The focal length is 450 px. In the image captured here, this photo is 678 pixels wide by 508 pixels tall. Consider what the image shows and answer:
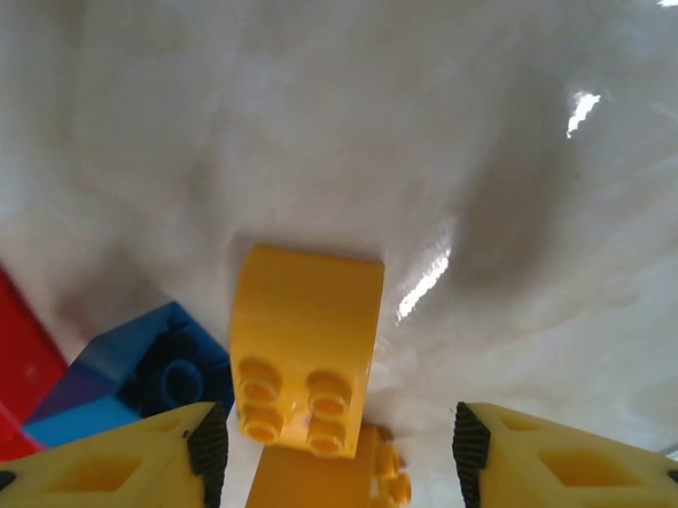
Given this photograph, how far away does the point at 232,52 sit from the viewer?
81 millimetres

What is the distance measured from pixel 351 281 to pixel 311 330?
0.55 inches

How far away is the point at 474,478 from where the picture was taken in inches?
3.26

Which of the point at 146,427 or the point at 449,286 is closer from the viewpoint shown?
the point at 146,427

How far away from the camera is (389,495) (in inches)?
5.08

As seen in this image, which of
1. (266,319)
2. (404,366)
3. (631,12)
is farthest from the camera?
(404,366)

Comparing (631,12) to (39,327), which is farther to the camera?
(39,327)

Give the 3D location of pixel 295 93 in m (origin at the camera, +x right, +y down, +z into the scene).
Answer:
(-0.008, -0.030, 0.083)

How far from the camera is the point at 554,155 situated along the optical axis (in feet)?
0.270

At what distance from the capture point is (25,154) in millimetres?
101

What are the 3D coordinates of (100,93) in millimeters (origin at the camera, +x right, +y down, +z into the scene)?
(-48, -32, 89)

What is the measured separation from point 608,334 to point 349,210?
2.65 inches

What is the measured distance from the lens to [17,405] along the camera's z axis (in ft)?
0.414

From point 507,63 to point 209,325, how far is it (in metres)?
0.096

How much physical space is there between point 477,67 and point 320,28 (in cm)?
2.7

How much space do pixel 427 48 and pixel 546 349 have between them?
0.251ft

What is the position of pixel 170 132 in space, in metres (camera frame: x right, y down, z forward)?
(-0.035, -0.025, 0.092)

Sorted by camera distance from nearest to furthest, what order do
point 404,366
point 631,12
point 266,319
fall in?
1. point 631,12
2. point 266,319
3. point 404,366

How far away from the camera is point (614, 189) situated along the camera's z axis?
0.084 m

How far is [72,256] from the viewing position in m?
0.118

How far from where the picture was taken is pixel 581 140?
80 millimetres

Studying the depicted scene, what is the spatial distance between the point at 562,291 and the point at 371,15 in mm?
70

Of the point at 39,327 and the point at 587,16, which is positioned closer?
the point at 587,16
